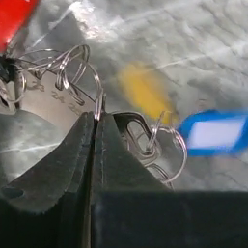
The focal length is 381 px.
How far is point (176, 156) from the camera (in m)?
0.205
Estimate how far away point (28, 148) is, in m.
0.232
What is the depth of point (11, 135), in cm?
23.4
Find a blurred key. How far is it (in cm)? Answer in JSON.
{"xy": [218, 132], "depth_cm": 17.8}
